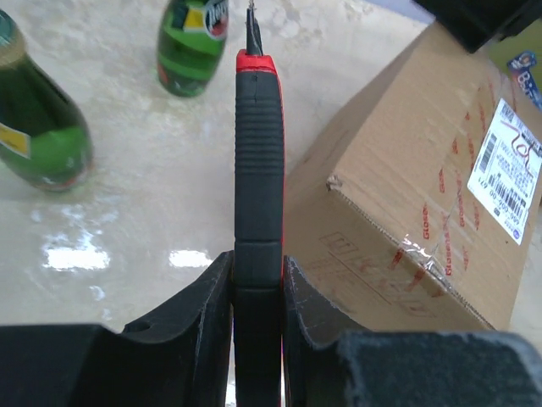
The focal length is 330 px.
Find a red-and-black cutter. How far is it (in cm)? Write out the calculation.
Pixel: (258, 101)
Edge pixels: (236, 203), (282, 204)
Size in pixels = sqrt((282 - 236)^2 + (204 - 203)^2) = 46 px
True size ≈ 1.6 cm
Depth = focal length * true size / size in pixels = 330 * 1.6 / 46 = 11.5 cm
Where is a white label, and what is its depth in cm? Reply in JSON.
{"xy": [503, 180], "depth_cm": 28.9}
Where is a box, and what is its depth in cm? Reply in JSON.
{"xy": [388, 231], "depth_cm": 22.2}
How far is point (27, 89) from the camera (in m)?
0.196
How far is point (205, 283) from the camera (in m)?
0.104
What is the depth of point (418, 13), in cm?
62.7
